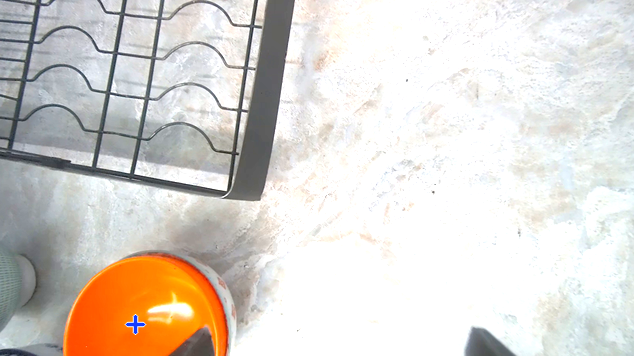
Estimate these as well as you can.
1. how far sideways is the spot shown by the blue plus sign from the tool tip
Left 16.3 centimeters.
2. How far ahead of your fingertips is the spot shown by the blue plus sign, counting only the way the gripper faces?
About 8.7 centimeters.
